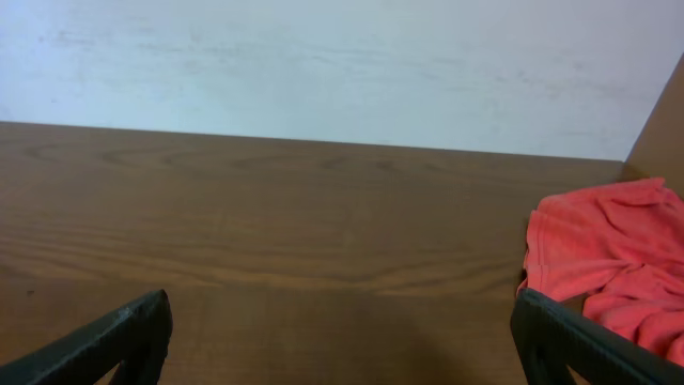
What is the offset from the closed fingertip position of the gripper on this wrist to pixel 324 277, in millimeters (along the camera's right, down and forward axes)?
(-14, 49, 240)

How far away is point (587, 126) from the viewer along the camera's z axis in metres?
0.606

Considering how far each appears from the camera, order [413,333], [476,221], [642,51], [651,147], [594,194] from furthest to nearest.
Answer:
[651,147] → [642,51] → [594,194] → [476,221] → [413,333]

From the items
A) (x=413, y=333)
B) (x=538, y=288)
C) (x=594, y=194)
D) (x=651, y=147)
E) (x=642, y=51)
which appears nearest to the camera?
(x=413, y=333)

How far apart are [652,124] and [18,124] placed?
3.560 feet

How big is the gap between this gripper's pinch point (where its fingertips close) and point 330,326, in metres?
0.208

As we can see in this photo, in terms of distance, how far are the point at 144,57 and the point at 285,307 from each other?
0.475 meters

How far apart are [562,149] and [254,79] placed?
559 mm

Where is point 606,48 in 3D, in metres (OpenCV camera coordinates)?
(0.423, -0.225, 0.543)

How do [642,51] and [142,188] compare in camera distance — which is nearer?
[142,188]

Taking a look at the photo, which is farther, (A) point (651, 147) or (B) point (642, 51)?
(A) point (651, 147)

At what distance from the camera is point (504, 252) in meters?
0.385

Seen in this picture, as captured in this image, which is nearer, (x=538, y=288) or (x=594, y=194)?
(x=538, y=288)

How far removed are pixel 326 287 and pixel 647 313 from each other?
27.9 cm

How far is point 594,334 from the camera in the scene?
68 millimetres

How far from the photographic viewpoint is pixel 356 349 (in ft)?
0.891

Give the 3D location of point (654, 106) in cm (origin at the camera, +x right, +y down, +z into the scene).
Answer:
(54.1, -14.5, 58.9)

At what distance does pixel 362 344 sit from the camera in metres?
0.275

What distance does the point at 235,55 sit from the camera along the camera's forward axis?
544mm

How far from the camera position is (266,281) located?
0.324m

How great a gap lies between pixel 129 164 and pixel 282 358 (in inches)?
15.28

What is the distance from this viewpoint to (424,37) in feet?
1.746

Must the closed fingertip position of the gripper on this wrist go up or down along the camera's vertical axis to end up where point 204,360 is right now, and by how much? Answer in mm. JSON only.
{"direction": "down", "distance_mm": 91}

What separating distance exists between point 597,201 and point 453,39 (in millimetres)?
314

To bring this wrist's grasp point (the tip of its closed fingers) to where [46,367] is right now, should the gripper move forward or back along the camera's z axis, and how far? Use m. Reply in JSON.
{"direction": "back", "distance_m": 0.037}

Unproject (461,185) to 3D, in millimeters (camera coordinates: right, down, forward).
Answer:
(181, -8, 513)

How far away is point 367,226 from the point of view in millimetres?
410
